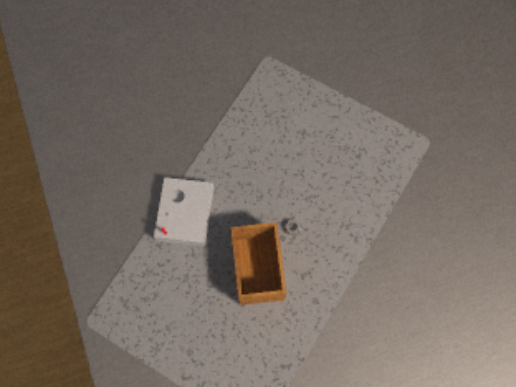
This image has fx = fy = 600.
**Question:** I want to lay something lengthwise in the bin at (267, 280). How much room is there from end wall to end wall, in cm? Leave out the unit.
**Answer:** 9.0

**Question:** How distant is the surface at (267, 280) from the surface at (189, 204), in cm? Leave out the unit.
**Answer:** 15.7

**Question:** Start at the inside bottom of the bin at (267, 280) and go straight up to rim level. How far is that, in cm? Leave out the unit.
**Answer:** 5.3

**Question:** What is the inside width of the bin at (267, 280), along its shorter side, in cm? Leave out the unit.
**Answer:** 5.4

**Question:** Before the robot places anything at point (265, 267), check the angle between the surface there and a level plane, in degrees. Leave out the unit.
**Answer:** 0

